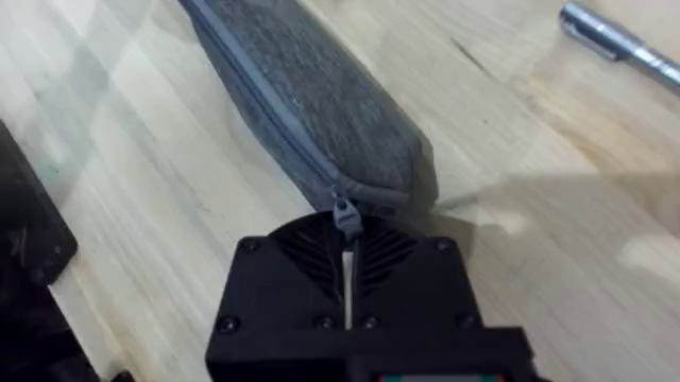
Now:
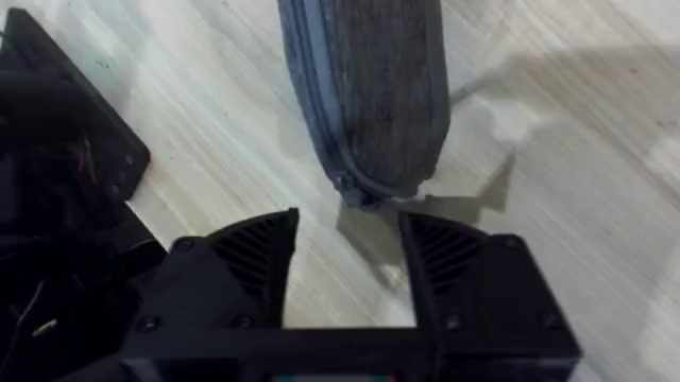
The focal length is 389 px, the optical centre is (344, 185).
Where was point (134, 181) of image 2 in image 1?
[59, 268]
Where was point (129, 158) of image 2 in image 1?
[57, 248]
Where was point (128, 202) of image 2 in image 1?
[50, 286]
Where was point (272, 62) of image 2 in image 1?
[181, 184]
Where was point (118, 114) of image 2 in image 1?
[57, 209]
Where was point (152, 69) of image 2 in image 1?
[92, 178]
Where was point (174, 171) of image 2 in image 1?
[94, 262]
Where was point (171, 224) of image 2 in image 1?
[83, 310]
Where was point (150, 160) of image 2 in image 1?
[76, 250]
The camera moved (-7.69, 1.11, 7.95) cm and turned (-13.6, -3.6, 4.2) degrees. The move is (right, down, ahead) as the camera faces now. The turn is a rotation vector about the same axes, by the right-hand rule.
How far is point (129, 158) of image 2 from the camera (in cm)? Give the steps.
In image 1: (57, 248)
Lens distortion: small
Without the rotation = (57, 248) rotated by (13.6, 3.6, -4.2) degrees = (99, 173)
Parallax in x = 99 - 129 = -30 px
Pixels from centre = 99 - 344 = -245 px
Depth = (focal length × move right - pixels from centre × move ahead) / parallax = (389 × (-7.69) - (-245) × 7.95) / (-30) = (-2991.41 - (-1947.75)) / (-30) = -1043.66 / (-30) = 34.8 cm
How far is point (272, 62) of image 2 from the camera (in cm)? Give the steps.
In image 1: (181, 184)
Lens distortion: small
Without the rotation = (181, 184) rotated by (13.6, 3.6, -4.2) degrees = (202, 102)
Parallax in x = 202 - 272 = -70 px
Pixels from centre = 202 - 344 = -142 px
Depth = (focal length × move right - pixels from centre × move ahead) / parallax = (389 × (-7.69) - (-142) × 7.95) / (-70) = (-2991.41 - (-1128.9)) / (-70) = -1862.51 / (-70) = 26.6 cm
